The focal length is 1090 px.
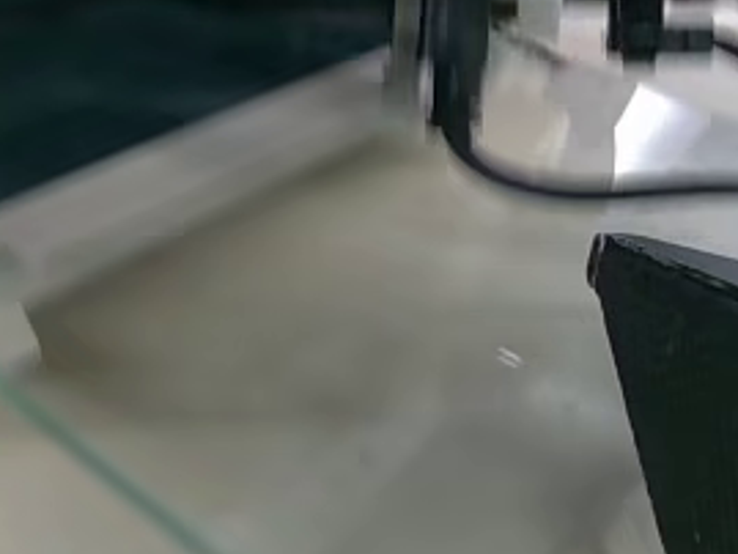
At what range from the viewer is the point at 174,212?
248 millimetres

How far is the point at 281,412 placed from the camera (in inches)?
9.59

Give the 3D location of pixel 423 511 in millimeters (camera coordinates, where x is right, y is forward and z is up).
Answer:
(10, 229, -47)

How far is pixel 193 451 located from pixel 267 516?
0.022 meters

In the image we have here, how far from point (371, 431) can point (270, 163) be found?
7.2cm

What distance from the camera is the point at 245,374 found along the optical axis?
251 millimetres

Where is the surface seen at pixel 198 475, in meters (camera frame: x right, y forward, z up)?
(-0.035, 0.224, -0.041)

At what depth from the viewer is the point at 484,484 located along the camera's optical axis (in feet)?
0.783

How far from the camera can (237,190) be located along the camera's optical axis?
0.263 meters

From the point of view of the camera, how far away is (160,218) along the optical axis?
0.244 meters

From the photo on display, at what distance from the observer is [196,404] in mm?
240

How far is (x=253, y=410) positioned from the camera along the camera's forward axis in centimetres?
24.2

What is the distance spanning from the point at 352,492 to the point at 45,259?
0.080 m

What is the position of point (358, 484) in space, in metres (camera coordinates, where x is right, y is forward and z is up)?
(-0.003, 0.232, -0.043)

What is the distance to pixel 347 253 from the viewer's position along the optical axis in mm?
295
